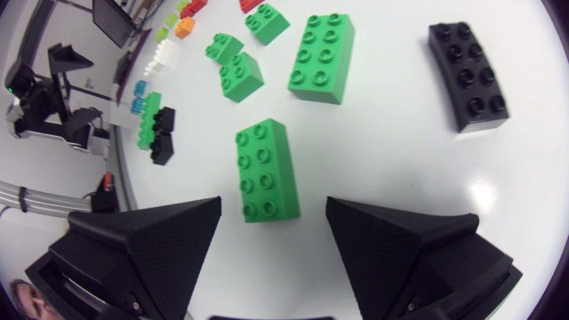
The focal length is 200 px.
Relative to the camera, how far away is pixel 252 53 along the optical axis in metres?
0.18

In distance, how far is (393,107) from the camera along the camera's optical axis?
0.335ft

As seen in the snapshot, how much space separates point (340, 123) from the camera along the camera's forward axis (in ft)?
0.39

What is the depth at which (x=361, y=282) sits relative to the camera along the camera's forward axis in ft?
0.22

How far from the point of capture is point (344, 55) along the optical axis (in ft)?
0.37

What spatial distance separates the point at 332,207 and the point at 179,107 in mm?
233

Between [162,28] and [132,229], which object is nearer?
[132,229]

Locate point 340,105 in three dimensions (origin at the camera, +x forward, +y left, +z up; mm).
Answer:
(122, -41, 28)

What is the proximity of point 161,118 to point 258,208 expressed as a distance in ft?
0.63

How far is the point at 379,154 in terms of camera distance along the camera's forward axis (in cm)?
10.3

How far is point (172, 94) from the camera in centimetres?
27.1

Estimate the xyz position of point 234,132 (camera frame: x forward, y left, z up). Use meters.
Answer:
(0.173, 0.037, 0.016)

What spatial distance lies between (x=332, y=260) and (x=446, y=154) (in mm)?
90

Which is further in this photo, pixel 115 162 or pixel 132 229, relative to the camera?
pixel 115 162

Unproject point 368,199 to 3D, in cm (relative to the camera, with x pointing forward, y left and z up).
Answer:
(10.2, -5.1, -2.8)

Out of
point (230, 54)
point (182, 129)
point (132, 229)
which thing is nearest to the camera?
point (132, 229)

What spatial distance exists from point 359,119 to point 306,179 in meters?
0.05

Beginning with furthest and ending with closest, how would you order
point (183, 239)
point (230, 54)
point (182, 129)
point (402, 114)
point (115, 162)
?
point (115, 162), point (182, 129), point (230, 54), point (402, 114), point (183, 239)

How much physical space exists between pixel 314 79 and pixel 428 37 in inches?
3.49

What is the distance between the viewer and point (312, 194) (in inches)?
4.82

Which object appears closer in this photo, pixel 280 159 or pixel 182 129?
pixel 280 159

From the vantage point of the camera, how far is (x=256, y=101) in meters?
0.16

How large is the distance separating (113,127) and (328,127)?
641mm
